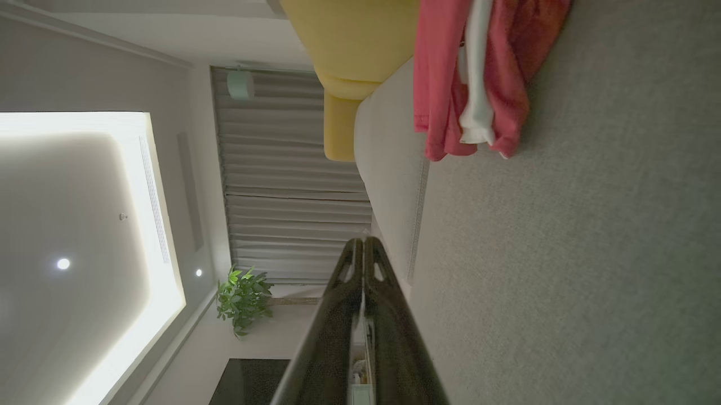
[INFO] pixel (x=487, y=364) range from camera: 21.1 centimeters
[INFO] farther item, pixel (x=269, y=63) vs pixel (x=548, y=282): Pixel (x=269, y=63)
[INFO] camera depth of pixel (x=244, y=390): 252.0 centimeters
[INFO] closer: pixel (x=656, y=315) or pixel (x=240, y=389): Pixel (x=656, y=315)
